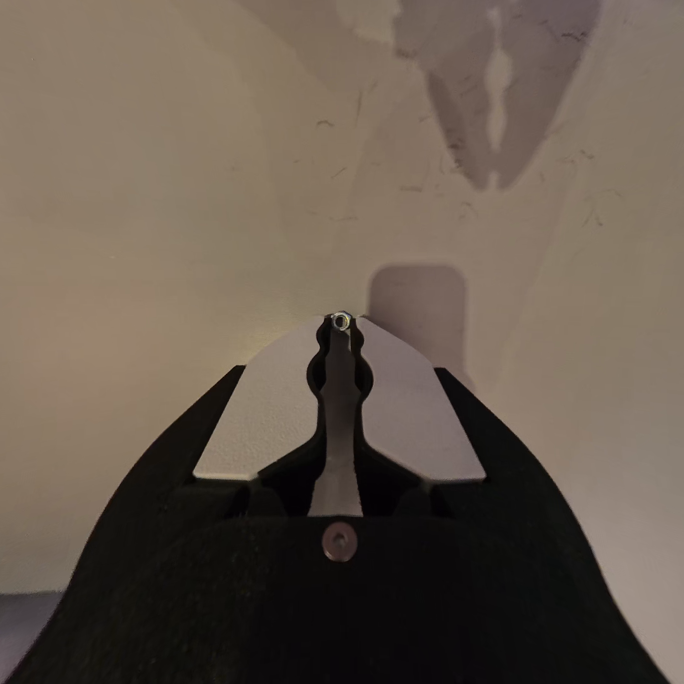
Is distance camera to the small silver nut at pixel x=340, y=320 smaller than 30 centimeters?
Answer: Yes
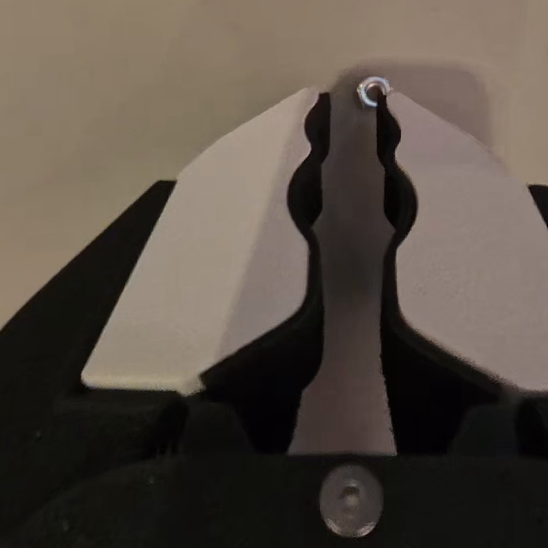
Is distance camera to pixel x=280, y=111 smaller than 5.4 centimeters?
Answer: No
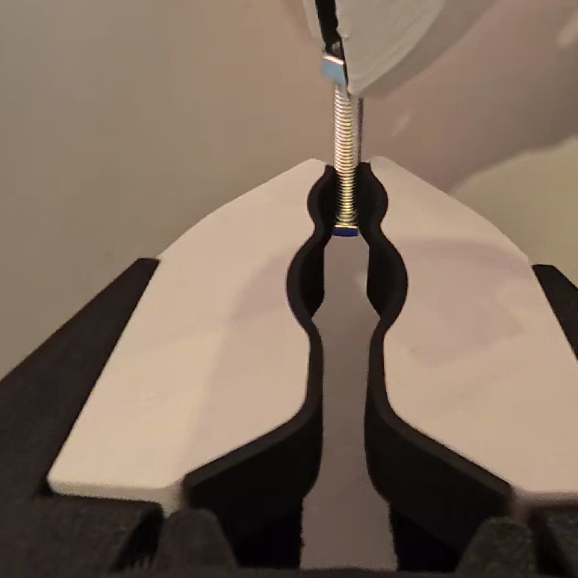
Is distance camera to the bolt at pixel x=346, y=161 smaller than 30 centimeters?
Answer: Yes
